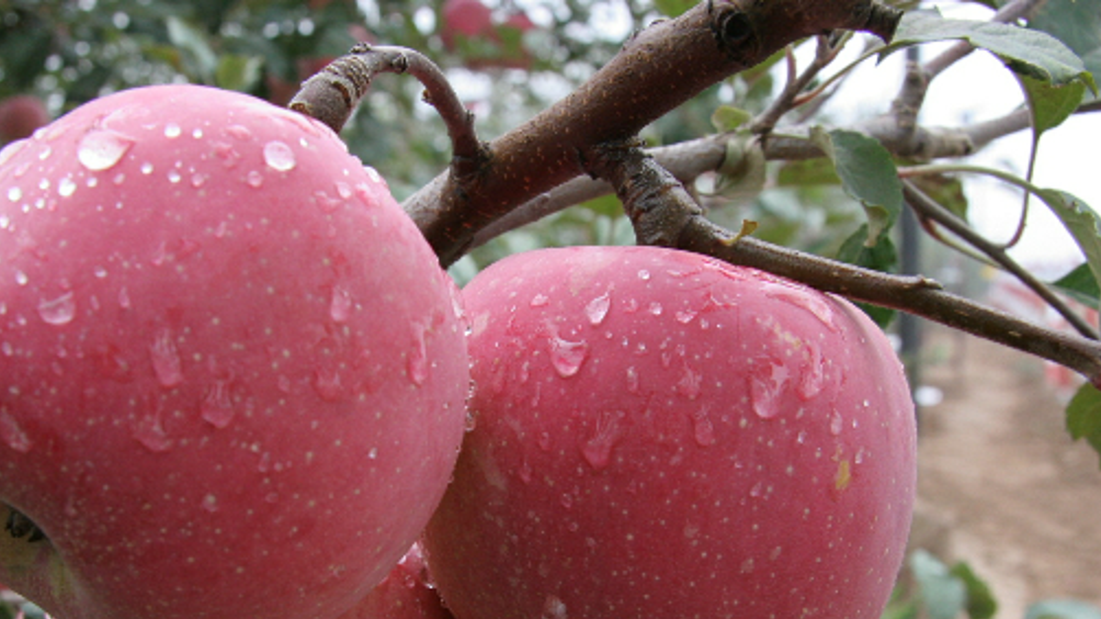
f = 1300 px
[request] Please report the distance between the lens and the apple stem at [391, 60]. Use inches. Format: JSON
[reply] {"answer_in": 8.5}
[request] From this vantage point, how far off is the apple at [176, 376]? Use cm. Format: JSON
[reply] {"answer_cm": 17.0}
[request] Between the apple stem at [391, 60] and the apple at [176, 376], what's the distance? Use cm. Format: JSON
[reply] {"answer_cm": 7.6}
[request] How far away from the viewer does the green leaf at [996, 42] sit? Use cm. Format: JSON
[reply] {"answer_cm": 21.8}
